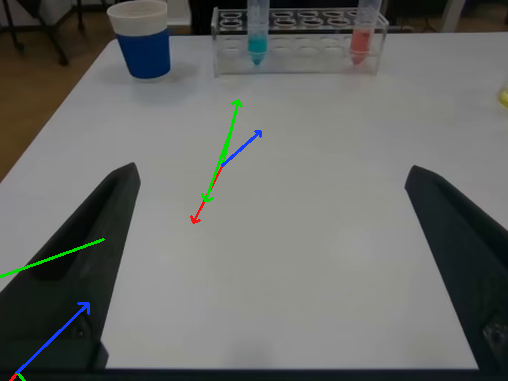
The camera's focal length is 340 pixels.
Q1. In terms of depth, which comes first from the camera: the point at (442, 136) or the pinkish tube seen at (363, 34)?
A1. The point at (442, 136).

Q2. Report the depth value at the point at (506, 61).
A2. 54 centimeters.

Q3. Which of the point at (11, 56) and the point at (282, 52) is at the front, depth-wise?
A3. The point at (282, 52).

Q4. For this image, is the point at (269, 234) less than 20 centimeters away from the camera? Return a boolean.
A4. False

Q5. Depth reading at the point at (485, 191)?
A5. 33 centimeters.

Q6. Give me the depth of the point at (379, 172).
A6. 35 centimeters.

